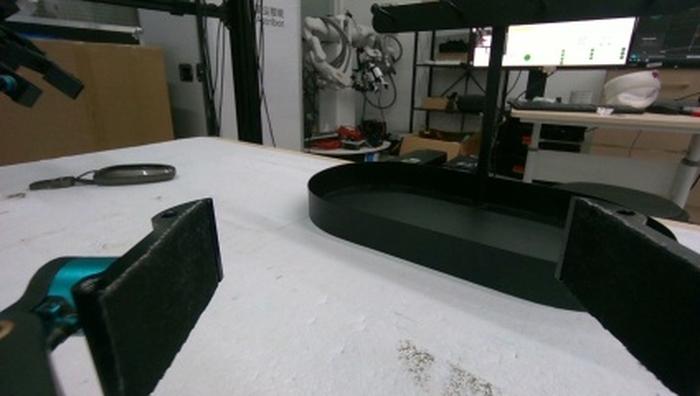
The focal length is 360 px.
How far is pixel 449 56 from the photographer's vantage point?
3.126 meters

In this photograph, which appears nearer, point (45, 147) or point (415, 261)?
point (415, 261)

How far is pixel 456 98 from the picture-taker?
3.058 meters

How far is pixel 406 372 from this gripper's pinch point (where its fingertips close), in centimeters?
9.5

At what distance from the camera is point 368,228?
0.280 meters

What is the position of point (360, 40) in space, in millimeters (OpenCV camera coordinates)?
(101, -1419, 3233)

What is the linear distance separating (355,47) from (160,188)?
10.409ft

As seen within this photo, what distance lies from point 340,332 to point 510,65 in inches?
67.65

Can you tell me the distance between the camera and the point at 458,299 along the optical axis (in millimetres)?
221

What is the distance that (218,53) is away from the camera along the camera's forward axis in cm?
183.6

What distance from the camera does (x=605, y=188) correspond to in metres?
1.054

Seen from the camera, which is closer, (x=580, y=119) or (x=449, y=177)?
(x=449, y=177)

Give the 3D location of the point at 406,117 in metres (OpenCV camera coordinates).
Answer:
(0.581, -0.806, 3.638)

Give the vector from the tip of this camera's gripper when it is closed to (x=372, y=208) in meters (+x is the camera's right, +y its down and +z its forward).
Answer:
(0.014, 0.005, 0.254)

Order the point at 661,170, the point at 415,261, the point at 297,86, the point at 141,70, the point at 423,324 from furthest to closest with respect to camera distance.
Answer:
the point at 297,86
the point at 141,70
the point at 661,170
the point at 415,261
the point at 423,324

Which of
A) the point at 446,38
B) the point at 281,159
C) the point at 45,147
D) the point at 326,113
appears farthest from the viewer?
the point at 326,113

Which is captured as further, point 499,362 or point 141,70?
point 141,70

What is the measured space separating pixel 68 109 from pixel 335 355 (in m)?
2.104

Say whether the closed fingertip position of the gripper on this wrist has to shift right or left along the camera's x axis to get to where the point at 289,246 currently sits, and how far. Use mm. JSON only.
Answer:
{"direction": "left", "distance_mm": 56}

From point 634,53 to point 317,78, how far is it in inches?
95.09

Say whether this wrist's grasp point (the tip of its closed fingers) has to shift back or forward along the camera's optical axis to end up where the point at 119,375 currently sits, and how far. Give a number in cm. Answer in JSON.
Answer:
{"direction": "back", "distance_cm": 5.6}

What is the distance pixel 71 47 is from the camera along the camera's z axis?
1669mm

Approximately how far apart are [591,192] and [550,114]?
1.216 feet

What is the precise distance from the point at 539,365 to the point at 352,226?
0.158 meters

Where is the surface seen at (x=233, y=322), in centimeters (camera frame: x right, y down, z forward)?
(-6.5, 7.0, 19.9)

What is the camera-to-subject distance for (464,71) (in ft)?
10.662

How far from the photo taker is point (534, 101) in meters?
1.492
